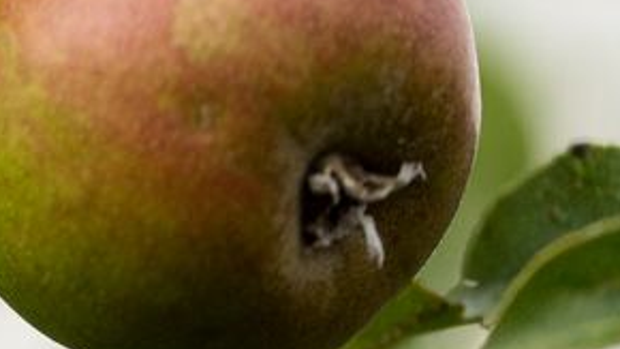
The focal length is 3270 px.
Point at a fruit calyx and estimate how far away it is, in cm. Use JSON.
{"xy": [349, 202], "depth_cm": 28.8}
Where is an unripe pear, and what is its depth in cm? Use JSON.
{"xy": [204, 99], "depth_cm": 28.2}
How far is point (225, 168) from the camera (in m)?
0.282
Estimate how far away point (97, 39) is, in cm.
28.5
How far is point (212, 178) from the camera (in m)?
0.282
